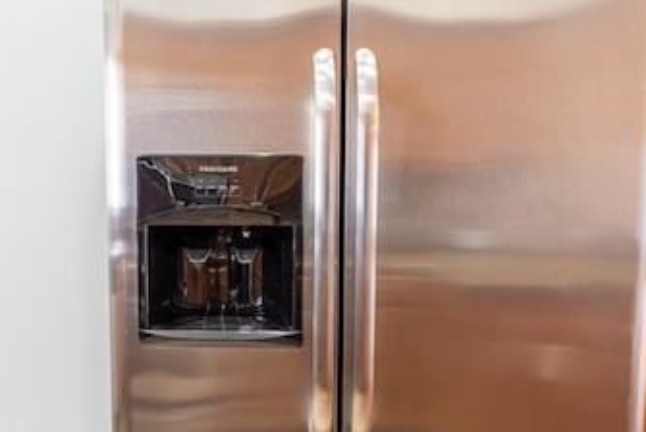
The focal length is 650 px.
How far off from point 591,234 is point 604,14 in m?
0.33

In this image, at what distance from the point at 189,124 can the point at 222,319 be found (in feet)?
1.07

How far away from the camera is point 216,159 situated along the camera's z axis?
996 millimetres

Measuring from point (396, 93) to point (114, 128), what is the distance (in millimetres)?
438

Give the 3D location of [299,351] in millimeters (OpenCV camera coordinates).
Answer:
(-39, 216, 1026)

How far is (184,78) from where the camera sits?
0.99 metres

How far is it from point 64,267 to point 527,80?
96 centimetres

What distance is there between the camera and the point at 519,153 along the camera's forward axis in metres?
1.03

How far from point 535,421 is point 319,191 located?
50 centimetres

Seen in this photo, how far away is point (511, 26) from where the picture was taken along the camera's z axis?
40.1 inches

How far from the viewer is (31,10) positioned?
4.25 feet

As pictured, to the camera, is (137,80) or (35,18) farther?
(35,18)

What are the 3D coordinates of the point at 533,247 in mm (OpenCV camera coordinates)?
(319, 50, 1040)

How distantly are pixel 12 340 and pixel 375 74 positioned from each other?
3.14 ft

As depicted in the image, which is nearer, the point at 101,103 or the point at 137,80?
the point at 137,80

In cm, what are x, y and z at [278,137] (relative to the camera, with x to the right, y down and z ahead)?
(-7, -12, 100)

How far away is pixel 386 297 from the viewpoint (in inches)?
40.1

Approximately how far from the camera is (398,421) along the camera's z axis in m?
1.04

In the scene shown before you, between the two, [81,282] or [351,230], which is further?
[81,282]

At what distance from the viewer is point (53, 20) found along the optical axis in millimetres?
1301

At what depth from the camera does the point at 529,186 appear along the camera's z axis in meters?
1.03
